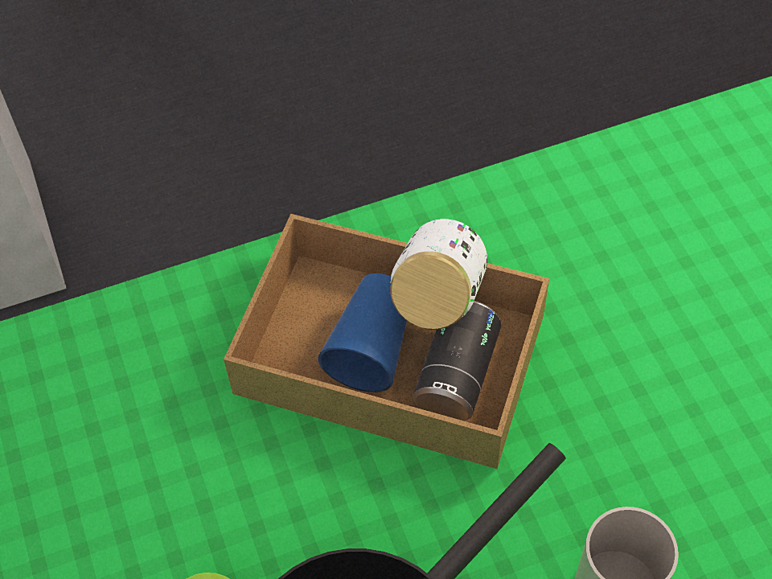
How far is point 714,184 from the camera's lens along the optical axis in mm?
1483

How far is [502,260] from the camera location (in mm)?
1428

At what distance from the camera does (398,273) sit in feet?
4.036

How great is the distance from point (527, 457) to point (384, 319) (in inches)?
8.25

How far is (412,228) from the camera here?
1.456 m

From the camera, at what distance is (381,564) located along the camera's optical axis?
1.128 metres

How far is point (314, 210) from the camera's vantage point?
2635mm

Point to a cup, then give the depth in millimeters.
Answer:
[367,336], 1275 millimeters

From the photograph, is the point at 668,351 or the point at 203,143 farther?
the point at 203,143

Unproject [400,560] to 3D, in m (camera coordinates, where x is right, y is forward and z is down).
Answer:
(0.014, 1.106, 0.246)

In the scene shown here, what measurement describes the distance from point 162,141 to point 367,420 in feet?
5.308

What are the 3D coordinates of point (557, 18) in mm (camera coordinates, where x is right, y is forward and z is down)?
(415, 2942, -654)

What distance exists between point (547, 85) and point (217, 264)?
156.5cm

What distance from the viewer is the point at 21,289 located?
8.137ft

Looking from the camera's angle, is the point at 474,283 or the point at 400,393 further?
the point at 400,393

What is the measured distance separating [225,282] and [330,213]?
4.012 feet

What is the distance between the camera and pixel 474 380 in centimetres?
127.4

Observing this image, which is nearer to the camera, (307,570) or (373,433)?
(307,570)
